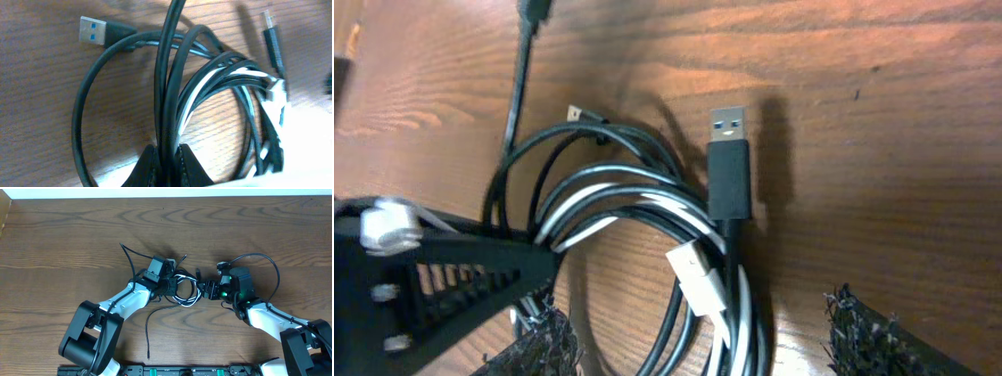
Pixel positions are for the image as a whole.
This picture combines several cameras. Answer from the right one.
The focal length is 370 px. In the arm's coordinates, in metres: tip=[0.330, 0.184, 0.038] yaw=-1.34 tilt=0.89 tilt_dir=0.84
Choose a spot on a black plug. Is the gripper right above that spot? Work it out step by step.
Black plug: at (728, 177)
Where the gripper would land: (756, 330)
Gap right in the picture: about 0.001 m
Gap up in the picture: about 0.049 m
Picture right, in the arm's axes = (cos(yaw), sin(yaw)) = (cos(-1.34), sin(-1.34)) = (0.229, -0.973)
Picture up, in the arm's axes = (-sin(yaw), cos(yaw)) = (0.973, 0.229)
Move = gap right * picture right + gap up * picture up = 0.001 * (0.229, -0.973) + 0.049 * (0.973, 0.229) = (0.048, 0.010) m
New position = tip + move = (0.330, 0.184) + (0.048, 0.010) = (0.378, 0.194) m
Length of the move = sqrt(0.048^2 + 0.010^2) = 0.049 m
Lined up (within 0.02 m)? 0.049 >= 0.02, so no
